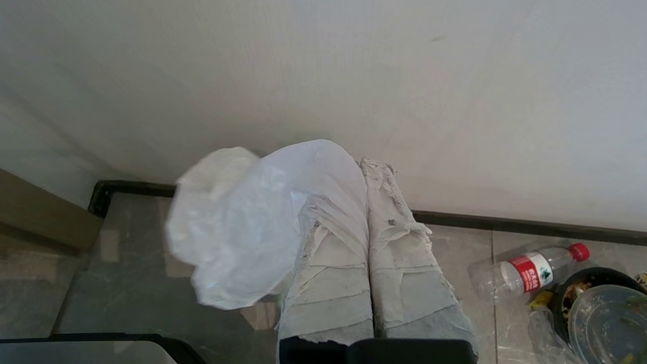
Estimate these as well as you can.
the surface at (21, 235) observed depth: 609 mm
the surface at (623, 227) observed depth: 675 mm
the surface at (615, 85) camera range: 339 mm
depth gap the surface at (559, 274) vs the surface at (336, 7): 353 mm
